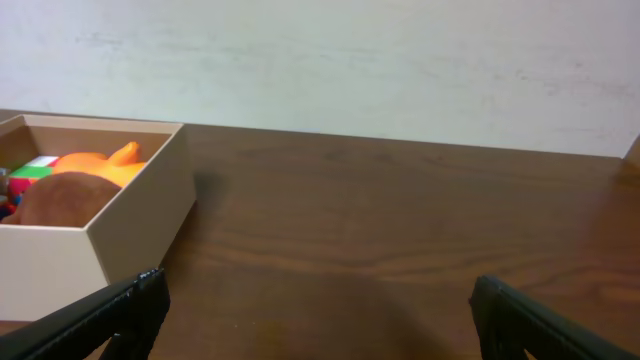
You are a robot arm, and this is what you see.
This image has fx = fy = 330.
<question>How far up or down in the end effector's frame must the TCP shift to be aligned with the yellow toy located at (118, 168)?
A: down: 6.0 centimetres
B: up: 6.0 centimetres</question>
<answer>A</answer>
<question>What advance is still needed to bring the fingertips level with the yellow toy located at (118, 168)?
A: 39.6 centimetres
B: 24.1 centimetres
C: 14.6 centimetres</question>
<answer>B</answer>
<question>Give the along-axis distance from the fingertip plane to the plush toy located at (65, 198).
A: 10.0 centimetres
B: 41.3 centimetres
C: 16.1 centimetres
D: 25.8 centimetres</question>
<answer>C</answer>
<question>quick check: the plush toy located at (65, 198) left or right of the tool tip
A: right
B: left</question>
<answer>B</answer>
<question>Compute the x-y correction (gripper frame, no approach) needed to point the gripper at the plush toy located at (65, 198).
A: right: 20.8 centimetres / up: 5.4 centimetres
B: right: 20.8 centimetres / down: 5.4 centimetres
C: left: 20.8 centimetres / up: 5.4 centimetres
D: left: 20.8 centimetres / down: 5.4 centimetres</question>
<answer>D</answer>
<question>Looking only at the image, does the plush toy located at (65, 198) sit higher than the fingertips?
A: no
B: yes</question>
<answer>B</answer>
